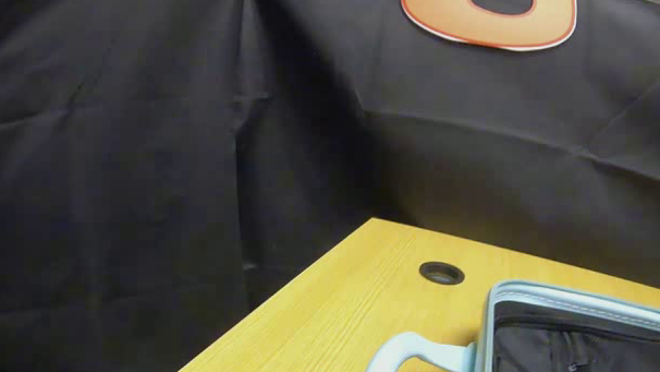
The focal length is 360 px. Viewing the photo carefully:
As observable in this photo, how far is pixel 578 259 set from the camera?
0.396 metres

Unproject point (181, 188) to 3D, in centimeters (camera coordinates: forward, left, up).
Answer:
(48.7, 22.2, 0.7)

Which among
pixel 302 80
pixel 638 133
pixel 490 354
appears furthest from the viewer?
pixel 302 80

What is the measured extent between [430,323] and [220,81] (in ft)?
1.555

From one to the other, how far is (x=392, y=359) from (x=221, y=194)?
0.438 meters

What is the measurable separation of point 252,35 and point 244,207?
326mm

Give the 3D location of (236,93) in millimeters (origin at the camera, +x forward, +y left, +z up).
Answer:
(515, 146, 170)

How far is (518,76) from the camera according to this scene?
0.402m

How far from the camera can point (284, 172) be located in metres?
0.544

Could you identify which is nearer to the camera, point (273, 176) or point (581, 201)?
point (581, 201)

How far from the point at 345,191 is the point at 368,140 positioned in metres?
0.098

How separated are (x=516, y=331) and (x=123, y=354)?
0.576m

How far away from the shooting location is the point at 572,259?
1.315 feet

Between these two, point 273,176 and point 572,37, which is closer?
point 572,37

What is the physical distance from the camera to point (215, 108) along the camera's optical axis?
501 mm

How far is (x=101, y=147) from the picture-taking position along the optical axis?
1.347 ft

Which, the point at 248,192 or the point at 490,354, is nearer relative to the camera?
the point at 490,354

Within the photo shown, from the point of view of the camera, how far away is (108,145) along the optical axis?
0.416 meters

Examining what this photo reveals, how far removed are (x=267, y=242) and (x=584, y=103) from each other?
0.541 m

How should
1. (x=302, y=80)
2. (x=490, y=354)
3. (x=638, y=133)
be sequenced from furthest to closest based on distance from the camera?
(x=302, y=80) > (x=638, y=133) > (x=490, y=354)

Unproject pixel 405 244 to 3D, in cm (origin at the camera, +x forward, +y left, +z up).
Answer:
(41.4, -9.4, -8.1)

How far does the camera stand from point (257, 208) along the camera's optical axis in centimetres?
55.8

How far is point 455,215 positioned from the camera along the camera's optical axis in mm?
473
